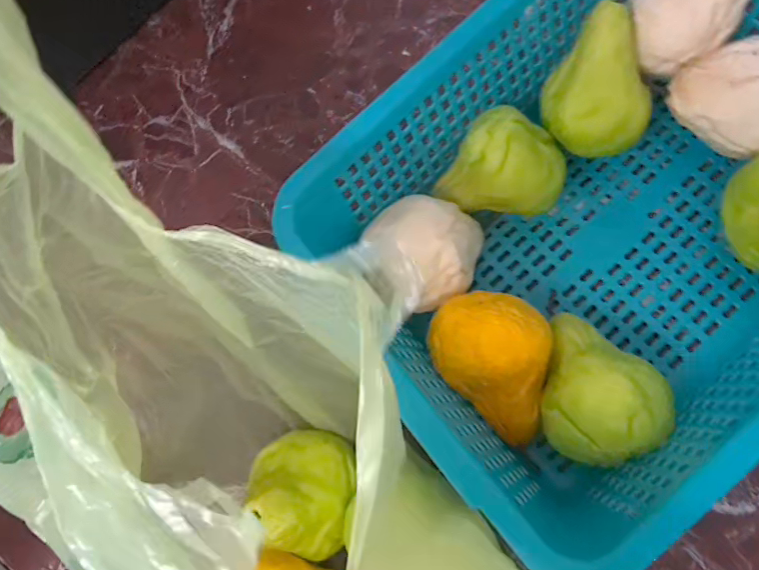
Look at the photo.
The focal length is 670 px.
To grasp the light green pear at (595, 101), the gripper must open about 6.3 cm.
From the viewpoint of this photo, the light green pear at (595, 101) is 43.0 cm away.
